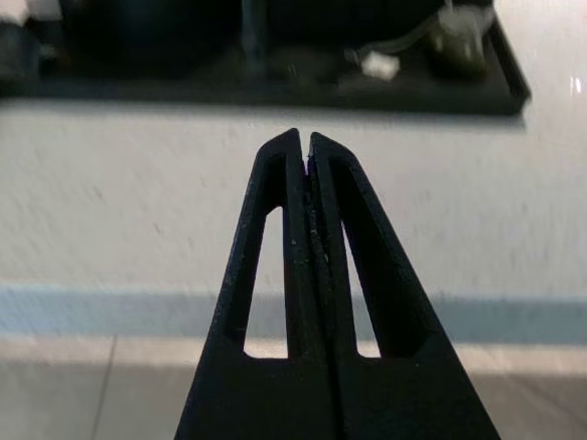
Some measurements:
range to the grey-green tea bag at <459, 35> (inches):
17.2
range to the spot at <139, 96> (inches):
16.5
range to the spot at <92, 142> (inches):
15.4
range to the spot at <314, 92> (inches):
16.3
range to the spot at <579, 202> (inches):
14.2
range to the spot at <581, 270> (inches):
12.9
